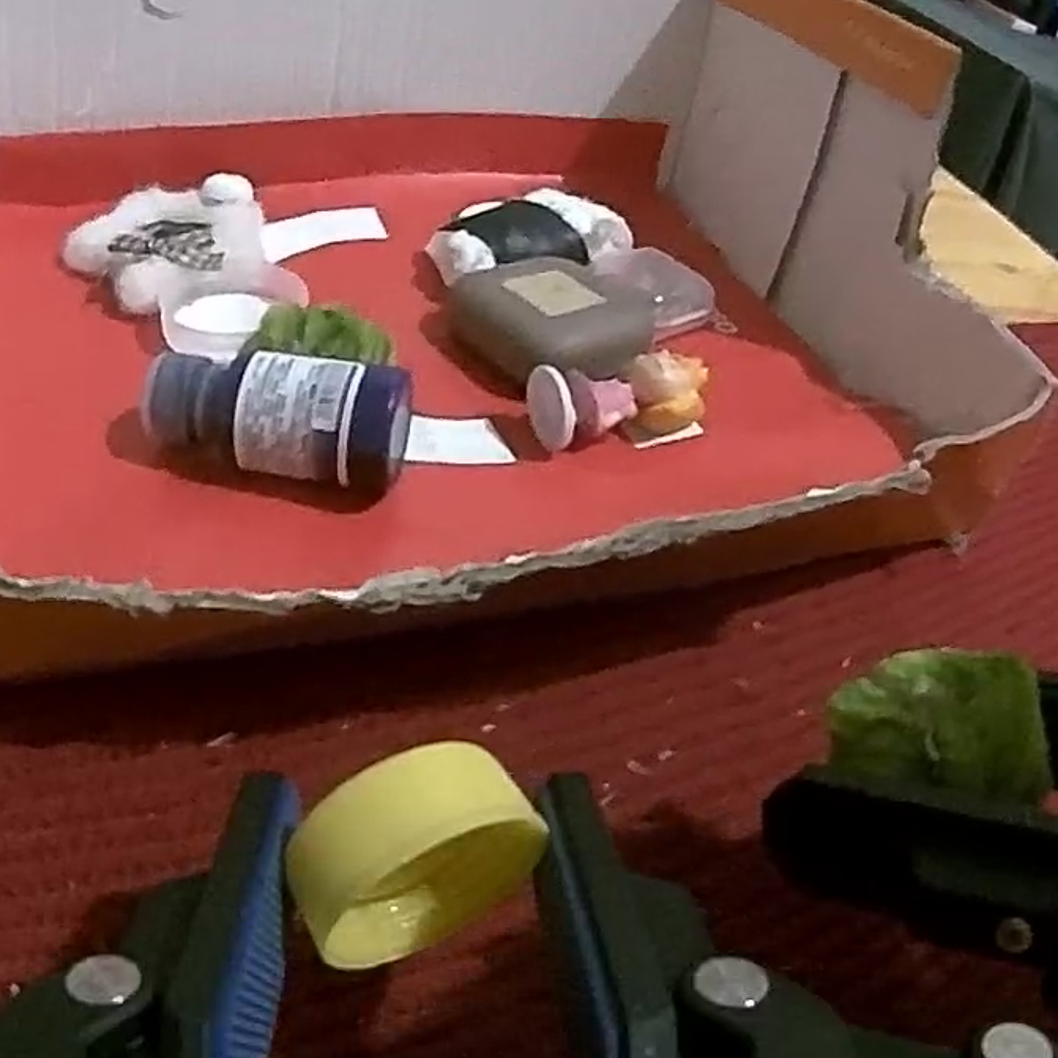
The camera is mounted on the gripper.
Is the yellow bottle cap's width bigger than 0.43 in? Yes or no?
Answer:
Yes.
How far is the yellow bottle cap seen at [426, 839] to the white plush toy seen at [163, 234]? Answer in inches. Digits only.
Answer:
8.8
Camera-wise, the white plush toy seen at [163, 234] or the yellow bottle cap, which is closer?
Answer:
yellow bottle cap
